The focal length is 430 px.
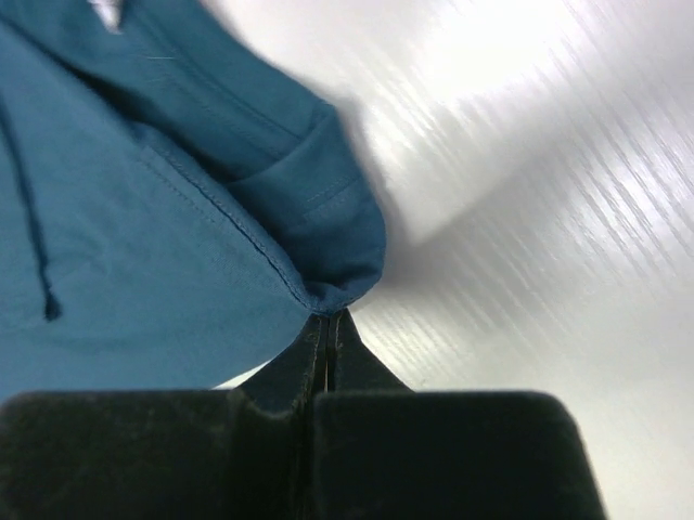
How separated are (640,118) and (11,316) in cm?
28.3

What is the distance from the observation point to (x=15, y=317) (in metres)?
0.21

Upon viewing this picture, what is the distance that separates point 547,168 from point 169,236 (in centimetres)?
14.3

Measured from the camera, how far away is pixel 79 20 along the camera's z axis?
0.15 metres

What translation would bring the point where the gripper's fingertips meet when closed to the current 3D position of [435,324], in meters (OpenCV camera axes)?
(0.039, 0.004, 0.013)

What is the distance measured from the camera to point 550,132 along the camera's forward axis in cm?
13.1

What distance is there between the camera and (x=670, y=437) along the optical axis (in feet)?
0.49

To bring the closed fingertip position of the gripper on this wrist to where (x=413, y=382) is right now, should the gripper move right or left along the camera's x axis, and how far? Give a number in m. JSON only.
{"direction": "right", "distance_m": 0.032}

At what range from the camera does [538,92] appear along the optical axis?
12.9 centimetres

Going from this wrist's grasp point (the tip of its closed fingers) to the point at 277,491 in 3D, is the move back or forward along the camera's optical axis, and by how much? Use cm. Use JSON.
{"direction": "back", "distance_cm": 9.3}

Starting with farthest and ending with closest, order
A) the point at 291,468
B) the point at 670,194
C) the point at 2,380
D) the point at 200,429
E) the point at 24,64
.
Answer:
the point at 2,380 → the point at 24,64 → the point at 670,194 → the point at 291,468 → the point at 200,429

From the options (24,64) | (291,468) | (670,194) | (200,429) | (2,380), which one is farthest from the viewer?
(2,380)

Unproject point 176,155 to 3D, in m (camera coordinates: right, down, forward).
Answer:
(-0.064, -0.039, 0.156)

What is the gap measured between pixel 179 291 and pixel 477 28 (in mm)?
150

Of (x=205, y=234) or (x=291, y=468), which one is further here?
(x=205, y=234)

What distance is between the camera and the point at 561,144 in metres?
0.13

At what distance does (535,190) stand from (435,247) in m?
0.04

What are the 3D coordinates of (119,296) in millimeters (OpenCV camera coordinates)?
(-105, 16, 193)

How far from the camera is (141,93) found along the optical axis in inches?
6.19

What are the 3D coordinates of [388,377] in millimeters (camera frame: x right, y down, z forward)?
(8, 24, 87)

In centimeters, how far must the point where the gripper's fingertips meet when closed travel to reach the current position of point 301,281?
1.8

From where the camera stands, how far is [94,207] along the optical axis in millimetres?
181

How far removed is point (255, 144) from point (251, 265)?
4.5 centimetres

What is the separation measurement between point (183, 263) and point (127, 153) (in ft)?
0.16

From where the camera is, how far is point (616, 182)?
131 mm

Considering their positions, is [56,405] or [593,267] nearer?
[56,405]
